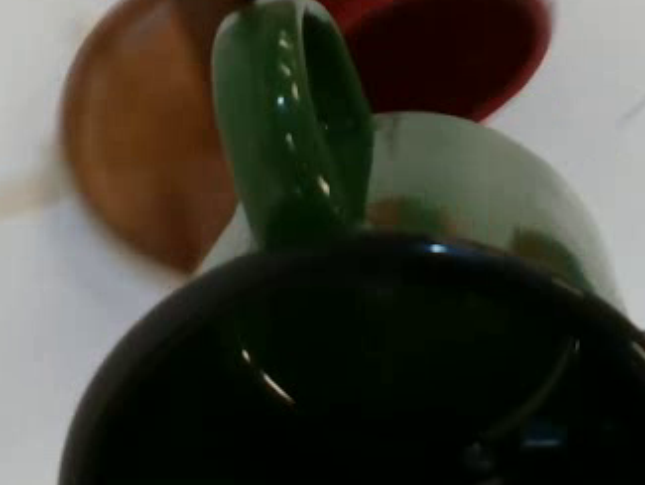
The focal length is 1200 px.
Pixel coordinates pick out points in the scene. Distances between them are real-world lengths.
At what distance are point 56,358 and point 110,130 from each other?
9.0cm

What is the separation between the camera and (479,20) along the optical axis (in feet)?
1.385

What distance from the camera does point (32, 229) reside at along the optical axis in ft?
1.599

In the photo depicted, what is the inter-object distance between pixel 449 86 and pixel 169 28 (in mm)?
125

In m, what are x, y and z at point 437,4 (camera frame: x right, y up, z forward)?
(0.042, 0.087, 0.434)

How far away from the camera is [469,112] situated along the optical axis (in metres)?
0.434

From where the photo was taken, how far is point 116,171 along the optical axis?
473 millimetres

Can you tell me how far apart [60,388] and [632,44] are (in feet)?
0.865

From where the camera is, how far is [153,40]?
493mm

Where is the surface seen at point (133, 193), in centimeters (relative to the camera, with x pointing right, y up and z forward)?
(-7.2, 1.9, 47.0)

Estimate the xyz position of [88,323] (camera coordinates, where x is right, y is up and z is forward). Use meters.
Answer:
(-0.089, -0.030, 0.470)

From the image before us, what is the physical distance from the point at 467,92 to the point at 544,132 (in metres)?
0.054

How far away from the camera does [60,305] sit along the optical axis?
474 millimetres

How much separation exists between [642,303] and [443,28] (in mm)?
127

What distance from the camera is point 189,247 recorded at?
0.462 metres

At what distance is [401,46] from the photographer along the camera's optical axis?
17.35 inches

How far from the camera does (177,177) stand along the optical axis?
47.3 cm
